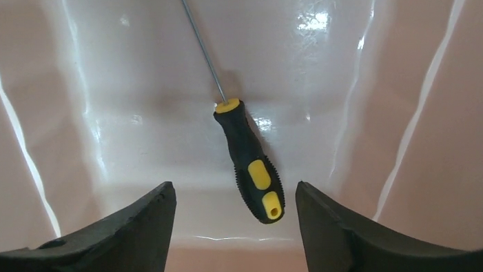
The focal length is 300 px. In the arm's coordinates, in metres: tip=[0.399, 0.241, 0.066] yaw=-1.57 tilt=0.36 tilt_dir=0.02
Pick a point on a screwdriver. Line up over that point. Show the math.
Screwdriver: at (250, 165)
Where the gripper would land: (237, 166)
Offset right in the picture: about 0.007 m
Offset up in the picture: about 0.001 m
Picture right, in the arm's axes = (cos(yaw), sin(yaw)) = (cos(-1.57), sin(-1.57)) = (0.001, -1.000)
Picture up, in the arm's axes = (-sin(yaw), cos(yaw)) = (1.000, 0.001)
Move = offset right * picture right + offset up * picture up = 0.007 * (0.001, -1.000) + 0.001 * (1.000, 0.001) = (0.001, -0.007) m
Goal = tip + move = (0.399, 0.241) + (0.001, -0.007) = (0.400, 0.234) m
Length of the move = sqrt(0.001^2 + (-0.007)^2) = 0.007 m
Lined up before moving (within 0.02 m)? 0.007 < 0.02, so yes
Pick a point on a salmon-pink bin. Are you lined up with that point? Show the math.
Salmon-pink bin: at (443, 122)
Where the gripper would land: (237, 166)
Offset right in the picture: about 0.085 m
Offset up in the picture: about 0.040 m
Picture right, in the arm's axes = (cos(yaw), sin(yaw)) = (cos(-1.57), sin(-1.57)) = (0.001, -1.000)
Picture up, in the arm's axes = (-sin(yaw), cos(yaw)) = (1.000, 0.001)
Move = offset right * picture right + offset up * picture up = 0.085 * (0.001, -1.000) + 0.040 * (1.000, 0.001) = (0.040, -0.085) m
Goal = tip + move = (0.399, 0.241) + (0.040, -0.085) = (0.439, 0.156) m
Length of the move = sqrt(0.040^2 + (-0.085)^2) = 0.094 m
Lined up (within 0.02 m)? 0.094 >= 0.02, so no
